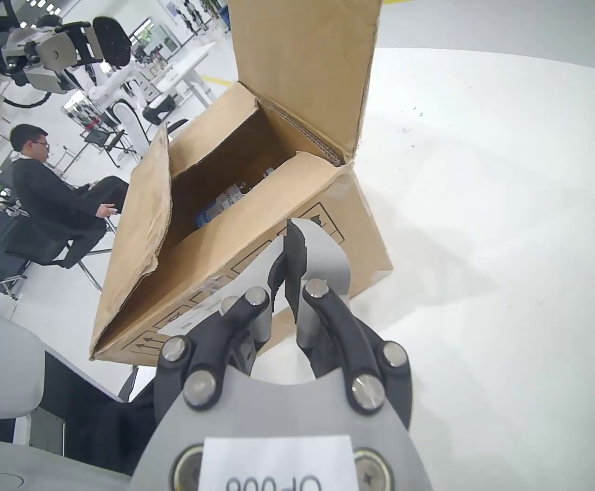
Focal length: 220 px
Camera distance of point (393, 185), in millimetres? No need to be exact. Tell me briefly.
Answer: About 292mm.
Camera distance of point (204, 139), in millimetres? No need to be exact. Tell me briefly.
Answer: About 292mm.
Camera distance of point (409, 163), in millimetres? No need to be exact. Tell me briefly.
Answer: About 295mm.
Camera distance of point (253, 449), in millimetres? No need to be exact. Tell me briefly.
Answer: About 48mm.
